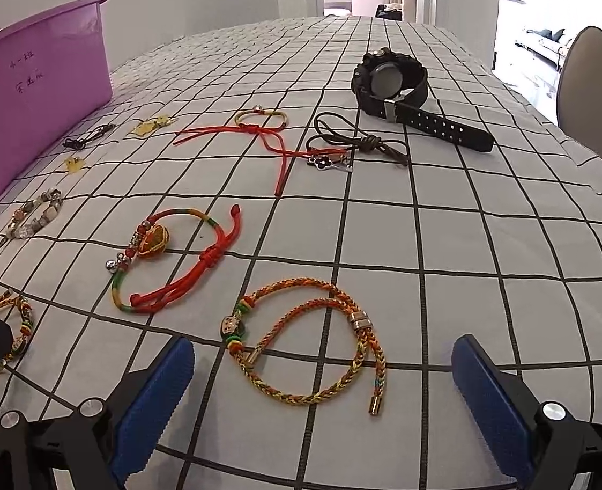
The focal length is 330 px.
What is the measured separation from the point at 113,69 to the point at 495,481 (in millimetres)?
1047

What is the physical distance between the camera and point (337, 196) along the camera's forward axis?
0.608 feet

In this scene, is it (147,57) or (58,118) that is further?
(147,57)

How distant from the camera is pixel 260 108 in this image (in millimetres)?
292

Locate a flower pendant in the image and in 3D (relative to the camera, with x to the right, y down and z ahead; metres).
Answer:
(321, 163), at (0.013, -0.053, 0.208)

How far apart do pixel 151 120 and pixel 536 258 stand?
1.211 feet

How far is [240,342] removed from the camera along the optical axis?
12.3 cm

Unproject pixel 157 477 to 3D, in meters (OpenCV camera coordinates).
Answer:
(-0.052, 0.080, 0.086)

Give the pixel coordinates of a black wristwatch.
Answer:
(406, 96)

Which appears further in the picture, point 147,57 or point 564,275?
point 147,57

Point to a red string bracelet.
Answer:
(261, 129)

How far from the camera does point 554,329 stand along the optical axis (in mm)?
109

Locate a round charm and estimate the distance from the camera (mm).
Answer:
(154, 241), 161 mm

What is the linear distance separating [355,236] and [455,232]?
0.053 meters

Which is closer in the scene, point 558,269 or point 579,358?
point 579,358

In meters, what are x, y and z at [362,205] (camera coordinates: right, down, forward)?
(0.033, -0.022, 0.178)

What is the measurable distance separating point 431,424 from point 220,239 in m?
0.127

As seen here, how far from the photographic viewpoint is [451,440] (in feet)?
0.288

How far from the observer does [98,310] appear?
0.141 metres

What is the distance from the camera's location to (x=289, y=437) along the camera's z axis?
0.096 metres

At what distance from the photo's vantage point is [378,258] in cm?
15.0

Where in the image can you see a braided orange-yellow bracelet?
(315, 346)
